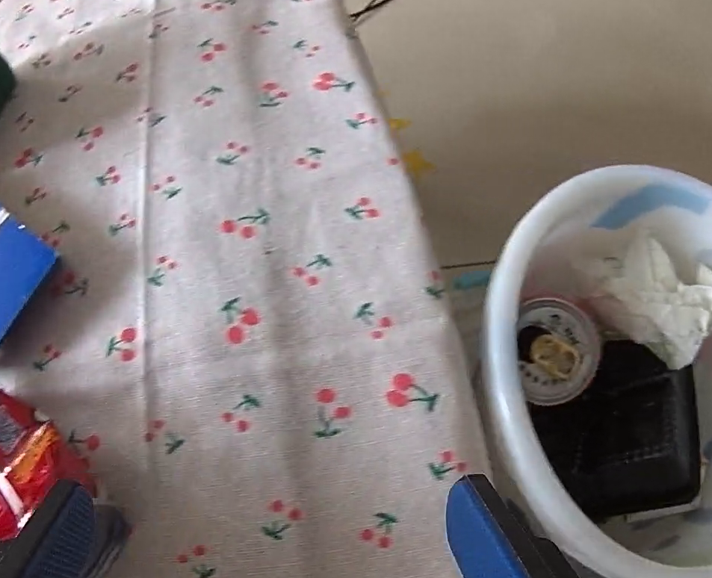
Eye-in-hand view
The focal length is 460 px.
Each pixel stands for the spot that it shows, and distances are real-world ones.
Operator: What's the length of the vector from the point at x=258, y=562 to the point at x=181, y=300?
Robot: Somewhere around 3.9 inches.
Operator: What's the length of the vector from the point at x=89, y=94 to the point at x=595, y=219?
Robot: Somewhere around 10.3 inches.
Operator: What's the length of the vector from the point at x=188, y=273 to the point at x=101, y=83?
Robot: Somewhere around 5.2 inches.
